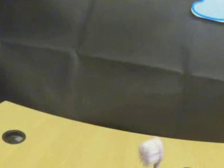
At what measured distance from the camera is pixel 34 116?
516mm

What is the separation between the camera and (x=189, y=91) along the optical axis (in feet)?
1.553

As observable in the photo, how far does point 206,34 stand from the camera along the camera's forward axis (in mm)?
433

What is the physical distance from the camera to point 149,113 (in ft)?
1.660

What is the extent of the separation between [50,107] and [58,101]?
1.49 inches

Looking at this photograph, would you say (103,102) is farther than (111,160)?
Yes

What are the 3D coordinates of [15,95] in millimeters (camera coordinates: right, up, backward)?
(-340, -41, -584)

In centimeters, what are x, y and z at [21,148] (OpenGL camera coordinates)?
(-21.0, -15.1, -35.1)

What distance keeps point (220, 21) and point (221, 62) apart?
13.4 centimetres

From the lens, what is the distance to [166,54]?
46.6 centimetres

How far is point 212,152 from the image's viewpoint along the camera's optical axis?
1.333 feet

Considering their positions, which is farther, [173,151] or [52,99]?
[52,99]

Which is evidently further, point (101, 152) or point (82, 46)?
point (82, 46)

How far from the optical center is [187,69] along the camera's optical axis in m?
0.463

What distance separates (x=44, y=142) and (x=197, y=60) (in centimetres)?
45.2

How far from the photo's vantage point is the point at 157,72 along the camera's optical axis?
0.480 m

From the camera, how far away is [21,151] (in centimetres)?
34.3

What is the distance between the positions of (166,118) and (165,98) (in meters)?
0.067

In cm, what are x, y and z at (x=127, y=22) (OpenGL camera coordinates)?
(3.5, 18.4, -46.9)

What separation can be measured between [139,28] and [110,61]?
0.418 feet

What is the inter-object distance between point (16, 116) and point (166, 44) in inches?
18.96
